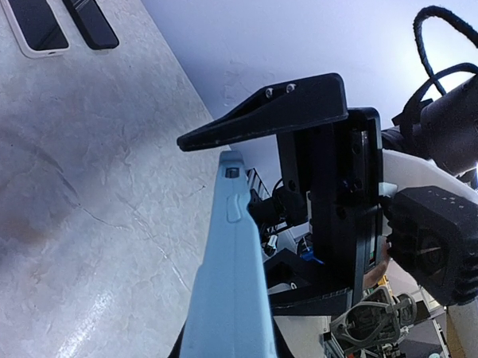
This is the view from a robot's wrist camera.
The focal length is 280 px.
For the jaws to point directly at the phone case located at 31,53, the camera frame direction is up.
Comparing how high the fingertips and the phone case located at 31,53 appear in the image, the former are lower.
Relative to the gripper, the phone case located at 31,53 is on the left.
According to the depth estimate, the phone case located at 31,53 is 24.2 centimetres from the camera.
